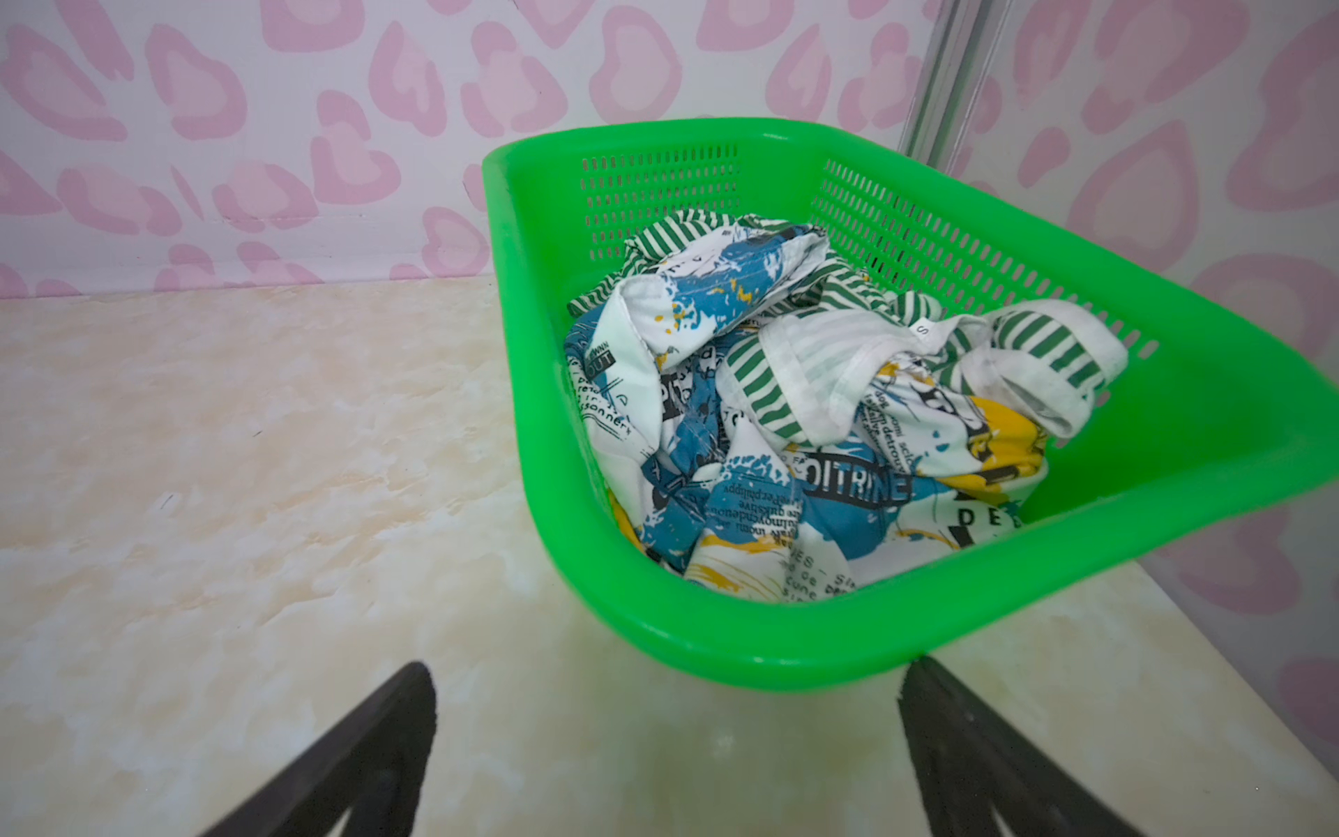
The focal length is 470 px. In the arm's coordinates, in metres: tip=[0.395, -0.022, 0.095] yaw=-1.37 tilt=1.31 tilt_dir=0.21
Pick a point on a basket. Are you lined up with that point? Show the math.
Basket: pixel (724, 646)
Going straight down, the gripper lands at: (660, 683)
Gap right in the picture ≈ 0.013 m
Gap up in the picture ≈ 0.002 m
Picture right, in the arm's axes = (cos(yaw), sin(yaw)) = (cos(-1.37), sin(-1.37)) = (0.199, -0.980)
Picture up, in the arm's axes = (-sin(yaw), cos(yaw)) = (0.980, 0.199)
Move = gap right · picture right + gap up · picture up = 0.013 · (0.199, -0.980) + 0.002 · (0.980, 0.199) = (0.005, -0.012) m
Target = tip + move = (0.395, -0.022) + (0.005, -0.012) = (0.400, -0.034) m
Length of the move = √(0.005² + (-0.012)²) = 0.013 m
Lined up (within 0.02 m)? 0.013 < 0.02, so yes
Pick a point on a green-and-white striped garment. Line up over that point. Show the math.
Green-and-white striped garment: pixel (797, 370)
Going straight down, the gripper lands at: (660, 683)
Gap right in the picture ≈ 0.060 m
Gap up in the picture ≈ 0.129 m
Picture right, in the arm's axes = (cos(yaw), sin(yaw)) = (cos(-1.37), sin(-1.37)) = (0.199, -0.980)
Picture up, in the arm's axes = (-sin(yaw), cos(yaw)) = (0.980, 0.199)
Move = gap right · picture right + gap up · picture up = 0.060 · (0.199, -0.980) + 0.129 · (0.980, 0.199) = (0.138, -0.033) m
Target = tip + move = (0.395, -0.022) + (0.138, -0.033) = (0.533, -0.055) m
Length of the move = √(0.138² + (-0.033)²) = 0.142 m
Lined up already (within 0.02 m)? 0.142 ≥ 0.02, so no
